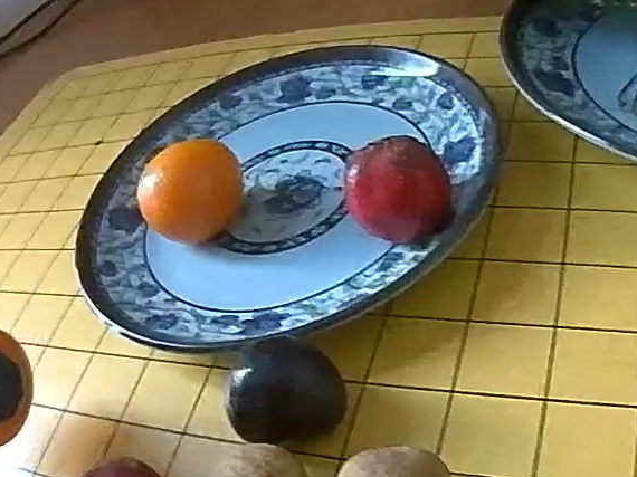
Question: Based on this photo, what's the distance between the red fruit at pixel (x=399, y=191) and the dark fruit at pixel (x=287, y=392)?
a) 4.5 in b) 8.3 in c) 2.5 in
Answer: c) 2.5 in

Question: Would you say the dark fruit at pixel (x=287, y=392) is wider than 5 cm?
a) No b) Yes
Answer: a) No

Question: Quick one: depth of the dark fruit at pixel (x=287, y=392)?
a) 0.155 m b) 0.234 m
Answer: a) 0.155 m

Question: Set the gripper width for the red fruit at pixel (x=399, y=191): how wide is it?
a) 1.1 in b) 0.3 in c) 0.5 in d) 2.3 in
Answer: a) 1.1 in

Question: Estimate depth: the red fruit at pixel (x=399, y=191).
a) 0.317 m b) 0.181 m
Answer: b) 0.181 m

